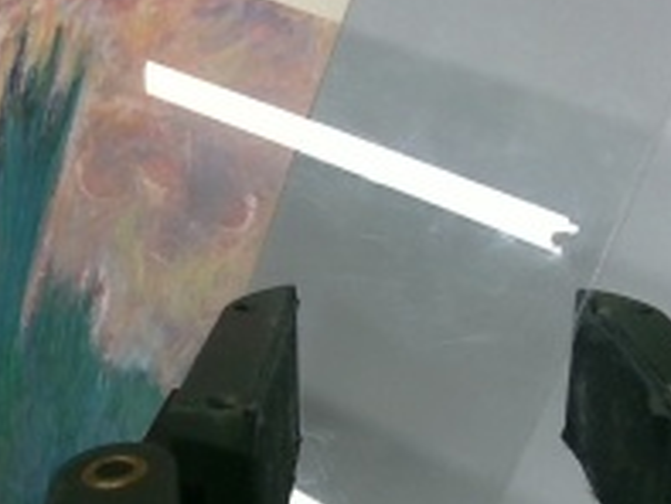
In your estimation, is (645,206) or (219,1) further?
(219,1)

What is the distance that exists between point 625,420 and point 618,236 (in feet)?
0.519

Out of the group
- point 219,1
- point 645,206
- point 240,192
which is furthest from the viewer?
point 219,1

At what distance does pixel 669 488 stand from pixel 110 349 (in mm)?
213

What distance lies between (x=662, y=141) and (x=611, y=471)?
18.2 centimetres

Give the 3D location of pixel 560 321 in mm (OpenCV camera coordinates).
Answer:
(67, 21, 218)

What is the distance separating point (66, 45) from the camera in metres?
0.299

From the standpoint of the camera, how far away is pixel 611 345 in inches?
3.48

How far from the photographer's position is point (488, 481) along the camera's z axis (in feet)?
0.682

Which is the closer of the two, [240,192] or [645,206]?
[645,206]

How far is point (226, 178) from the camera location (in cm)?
26.1

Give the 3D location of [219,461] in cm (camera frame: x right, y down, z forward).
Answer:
(-1.1, 2.1, 7.3)

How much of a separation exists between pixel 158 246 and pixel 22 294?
55mm

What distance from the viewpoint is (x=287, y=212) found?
0.820 feet

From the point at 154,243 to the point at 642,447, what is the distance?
20.8 centimetres

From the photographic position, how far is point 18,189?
0.938 ft

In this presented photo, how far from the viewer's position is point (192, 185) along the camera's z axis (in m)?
0.264

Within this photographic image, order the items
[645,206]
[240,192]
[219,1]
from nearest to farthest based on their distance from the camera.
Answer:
[645,206], [240,192], [219,1]

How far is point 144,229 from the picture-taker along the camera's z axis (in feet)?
0.867

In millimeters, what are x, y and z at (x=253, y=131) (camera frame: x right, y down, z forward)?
(-28, -42, 264)

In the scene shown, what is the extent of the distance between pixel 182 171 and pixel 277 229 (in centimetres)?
4.4

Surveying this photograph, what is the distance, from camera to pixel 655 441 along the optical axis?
0.244 ft

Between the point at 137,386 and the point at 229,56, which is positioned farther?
the point at 229,56
